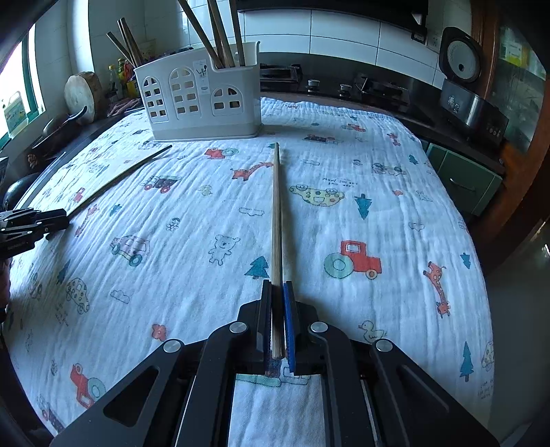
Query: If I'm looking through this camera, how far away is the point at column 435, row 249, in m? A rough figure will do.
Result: 0.15 metres
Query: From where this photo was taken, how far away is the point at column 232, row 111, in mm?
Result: 250 millimetres
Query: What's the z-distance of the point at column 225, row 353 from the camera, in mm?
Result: 65 millimetres
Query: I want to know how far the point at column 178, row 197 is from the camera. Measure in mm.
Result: 196 millimetres
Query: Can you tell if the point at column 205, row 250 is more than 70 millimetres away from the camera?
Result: yep
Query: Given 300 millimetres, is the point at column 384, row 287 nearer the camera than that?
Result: yep
